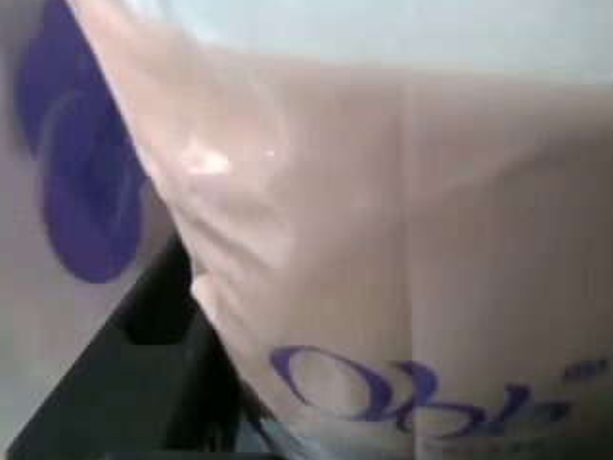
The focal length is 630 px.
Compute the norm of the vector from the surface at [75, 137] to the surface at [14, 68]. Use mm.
24 mm

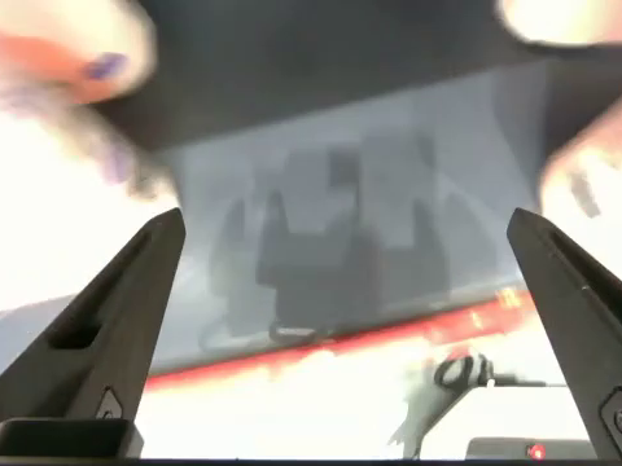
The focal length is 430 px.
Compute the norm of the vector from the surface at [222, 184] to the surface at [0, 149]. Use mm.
142 mm

